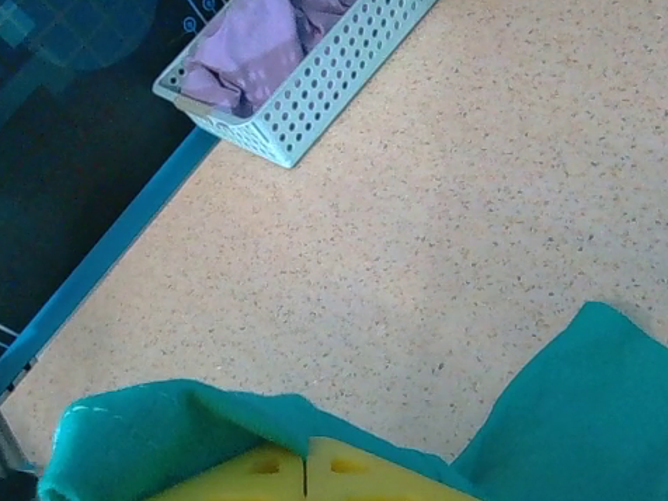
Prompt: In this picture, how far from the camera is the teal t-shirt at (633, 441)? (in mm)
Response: 321

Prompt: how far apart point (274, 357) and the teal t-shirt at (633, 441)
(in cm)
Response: 26.4

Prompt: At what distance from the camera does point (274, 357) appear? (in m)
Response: 0.462

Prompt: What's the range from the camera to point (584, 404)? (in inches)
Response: 13.5

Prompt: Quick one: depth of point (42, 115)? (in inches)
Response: 23.1

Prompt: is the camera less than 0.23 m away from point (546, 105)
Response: no

